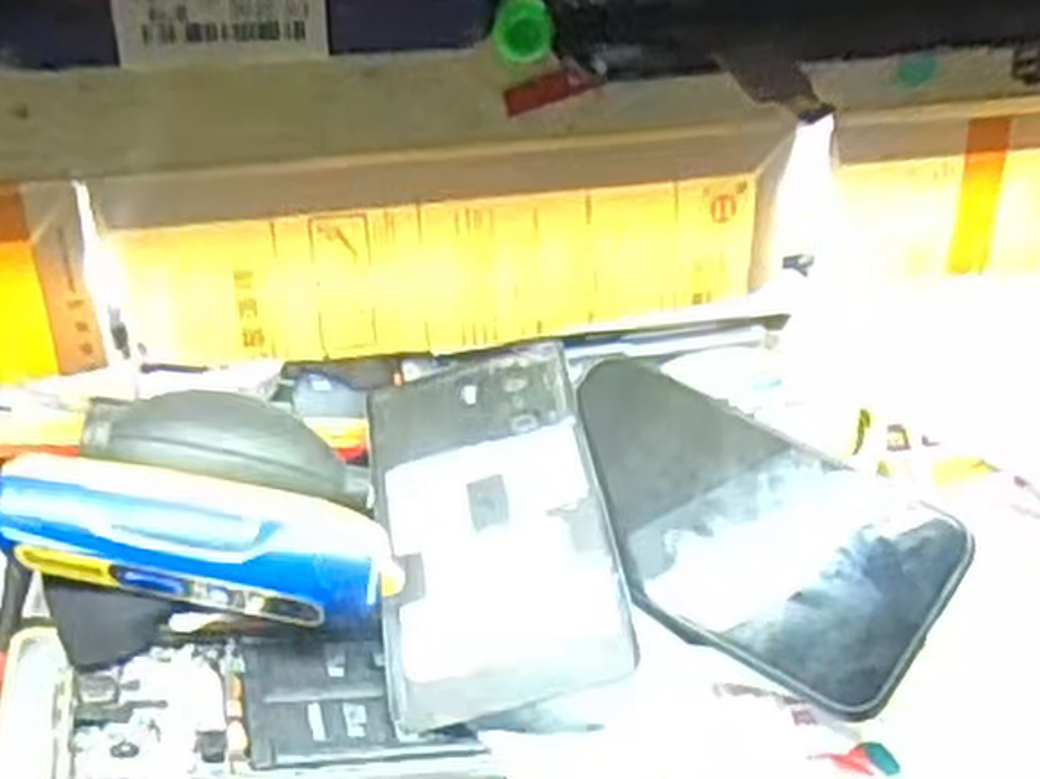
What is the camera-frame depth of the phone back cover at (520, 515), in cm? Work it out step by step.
Edge pixels: (438, 372), (525, 710)
True size parallel to the image plane ≈ 11.3 cm
Size in the image = √((525 − 438)² + (710 − 372)²) = 349 px
Focal length ≈ 1330 px
Depth = focal length × true size ÷ size in the image = 1330 × 11.3 ÷ 349 = 43.1 cm
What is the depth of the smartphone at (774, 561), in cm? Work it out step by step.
Edge pixels: (575, 397), (957, 591)
True size parallel to the image plane ≈ 13.9 cm
Size in the image = √((957 − 575)² + (591 − 397)²) = 428 px
Depth = focal length × true size ÷ size in the image = 1330 × 13.9 ÷ 428 = 43.2 cm
